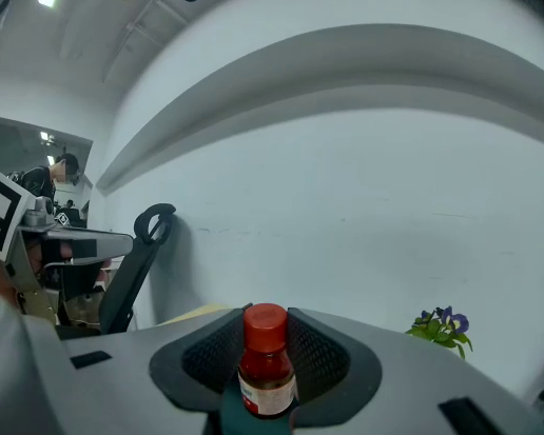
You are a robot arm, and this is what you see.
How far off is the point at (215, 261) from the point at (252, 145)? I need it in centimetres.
40.5
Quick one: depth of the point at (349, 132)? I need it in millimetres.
371
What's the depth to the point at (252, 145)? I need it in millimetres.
498
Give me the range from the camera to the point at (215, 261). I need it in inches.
19.9
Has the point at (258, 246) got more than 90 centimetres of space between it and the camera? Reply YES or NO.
NO
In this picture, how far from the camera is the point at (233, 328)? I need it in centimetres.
8.7
